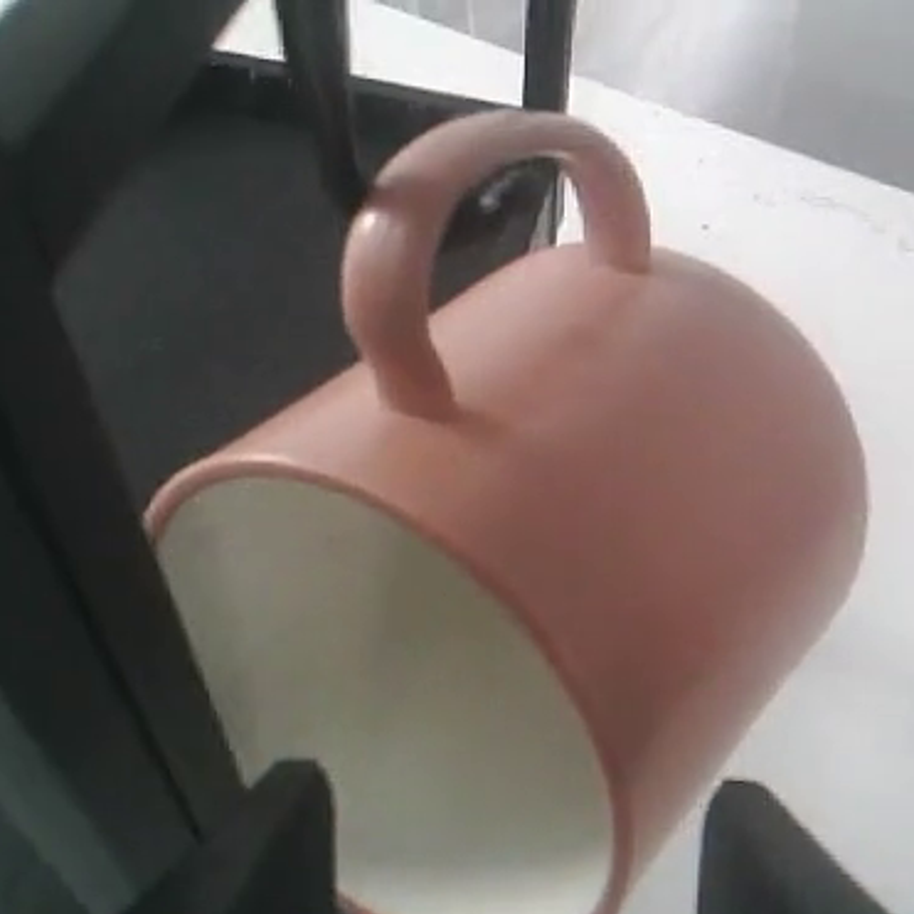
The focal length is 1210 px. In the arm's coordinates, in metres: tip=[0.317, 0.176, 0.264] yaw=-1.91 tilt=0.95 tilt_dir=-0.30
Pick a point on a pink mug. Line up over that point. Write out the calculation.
Pink mug: at (602, 521)
Where the gripper would land: below the picture
Offset right in the picture ≈ 0.011 m
Offset up in the picture ≈ 0.050 m
Picture right, in the arm's axes = (cos(yaw), sin(yaw)) = (cos(-1.91), sin(-1.91)) = (-0.333, -0.943)
Picture up, in the arm's axes = (-sin(yaw), cos(yaw)) = (0.943, -0.333)
Move = offset right · picture right + offset up · picture up = 0.011 · (-0.333, -0.943) + 0.050 · (0.943, -0.333) = (0.043, -0.027) m
Target = tip + move = (0.317, 0.176) + (0.043, -0.027) = (0.360, 0.149) m
Length of the move = √(0.043² + (-0.027)²) = 0.051 m
Lined up to begin with (within 0.02 m)? 0.051 ≥ 0.02, so no
